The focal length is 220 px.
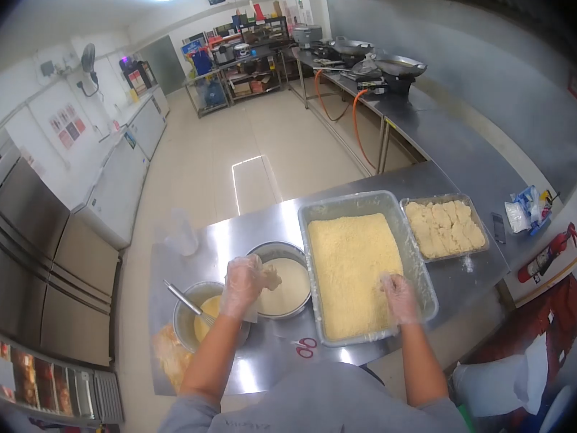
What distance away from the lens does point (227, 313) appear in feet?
1.398

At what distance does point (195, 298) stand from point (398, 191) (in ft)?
3.020

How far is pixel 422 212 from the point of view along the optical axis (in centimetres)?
78.9

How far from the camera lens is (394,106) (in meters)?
1.652

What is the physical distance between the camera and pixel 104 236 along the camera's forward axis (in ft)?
6.169

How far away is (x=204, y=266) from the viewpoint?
3.070 feet

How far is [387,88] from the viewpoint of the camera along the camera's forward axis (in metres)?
1.608

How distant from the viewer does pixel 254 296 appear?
475 millimetres

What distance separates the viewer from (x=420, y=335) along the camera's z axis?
0.389m

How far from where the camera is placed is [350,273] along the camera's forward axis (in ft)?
2.242

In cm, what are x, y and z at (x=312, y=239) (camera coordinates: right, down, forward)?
(8.2, 7.7, 75.1)

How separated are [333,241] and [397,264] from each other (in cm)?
23.5

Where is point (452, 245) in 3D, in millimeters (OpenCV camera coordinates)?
(640, 109, 681)

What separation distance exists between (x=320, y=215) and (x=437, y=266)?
475mm

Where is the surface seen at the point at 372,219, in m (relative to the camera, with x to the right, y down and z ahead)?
(0.309, 0.009, 0.773)

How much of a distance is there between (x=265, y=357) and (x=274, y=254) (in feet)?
1.157
